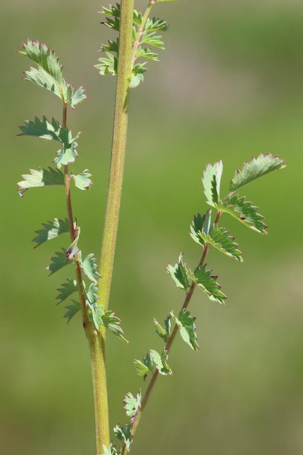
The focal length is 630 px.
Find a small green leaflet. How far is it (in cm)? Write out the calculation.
Location: (255, 170)
Edge pixels: (229, 187), (279, 157)
Size in pixels = √((279 - 229)² + (187 - 157)²) = 58 px
Physical size ≈ 1.4 cm
Distance from the camera = focal length × physical size / size in pixels = 630 × 1.4 / 58 = 15.2 cm
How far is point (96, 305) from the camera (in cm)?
14.5
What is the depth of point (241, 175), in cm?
15.5
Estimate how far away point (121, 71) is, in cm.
14.3
